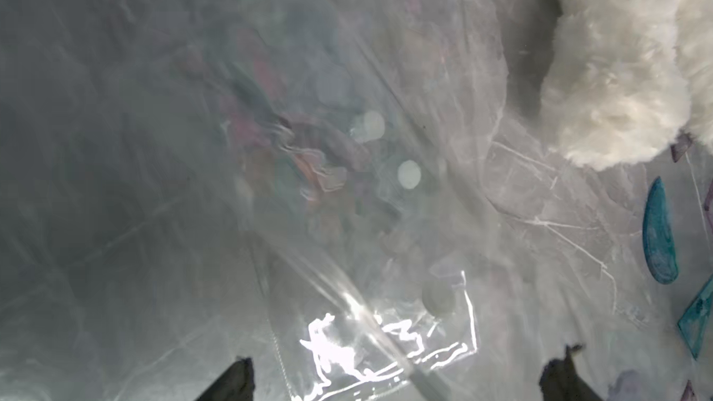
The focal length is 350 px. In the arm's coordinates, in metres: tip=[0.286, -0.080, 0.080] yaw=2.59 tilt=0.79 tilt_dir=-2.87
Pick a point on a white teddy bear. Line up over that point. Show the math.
White teddy bear: pixel (672, 56)
Spot straight below the gripper: (314, 313)
Offset right in the image ≈ 0.152 m
Offset up in the image ≈ 0.114 m
Image right, in the arm's axes = (cos(yaw), sin(yaw)) = (cos(2.59), sin(2.59)) = (-0.852, 0.524)
Image up, in the arm's axes = (-sin(yaw), cos(yaw)) = (-0.524, -0.852)
Move = offset right · image right + offset up · image up = 0.152 · (-0.852, 0.524) + 0.114 · (-0.524, -0.852) = (-0.189, -0.017) m
Goal = tip + move = (0.286, -0.080) + (-0.189, -0.017) = (0.097, -0.097) m
Length of the move = √((-0.189)² + (-0.017)²) = 0.190 m
Lined up to begin with (within 0.02 m)? 0.190 ≥ 0.02, so no
